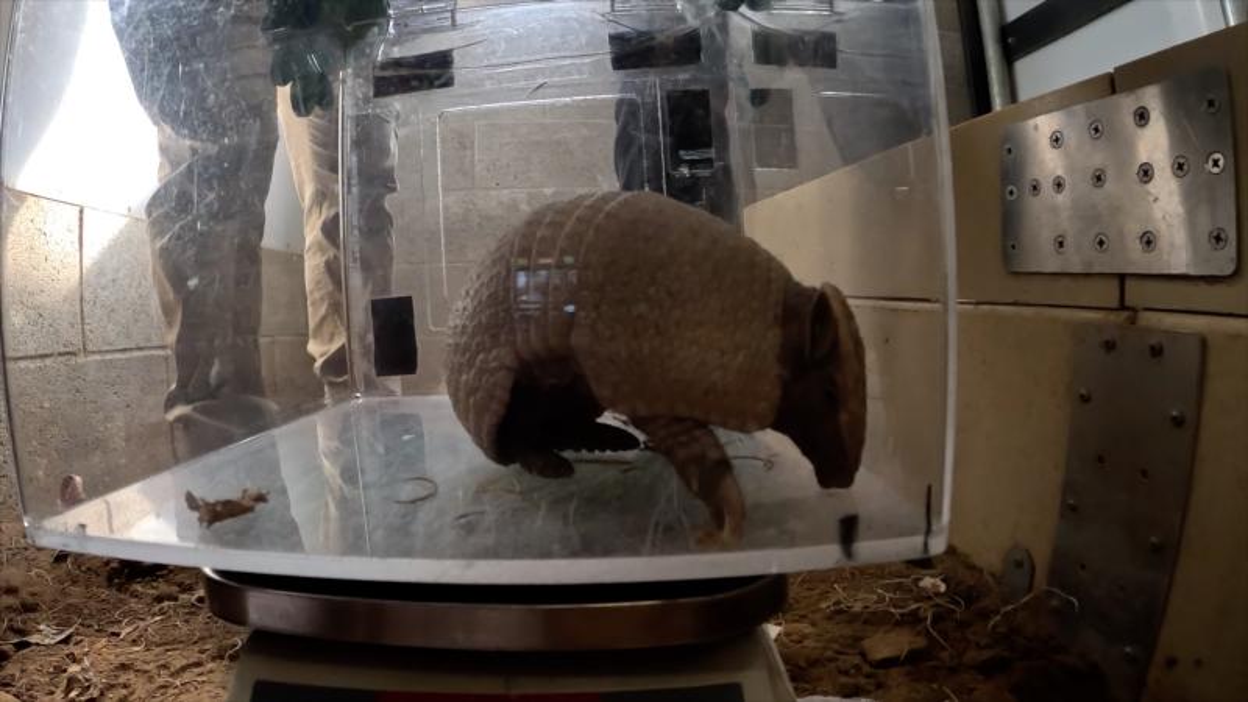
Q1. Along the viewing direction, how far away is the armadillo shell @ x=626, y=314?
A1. That's 55.5cm.

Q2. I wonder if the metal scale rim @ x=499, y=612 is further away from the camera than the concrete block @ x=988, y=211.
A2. Nope.

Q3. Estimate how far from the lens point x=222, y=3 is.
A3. Its depth is about 79.4cm.

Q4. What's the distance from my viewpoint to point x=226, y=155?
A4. About 81.8cm from the camera.

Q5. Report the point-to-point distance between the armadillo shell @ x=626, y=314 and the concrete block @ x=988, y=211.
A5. Close to 38.6cm.

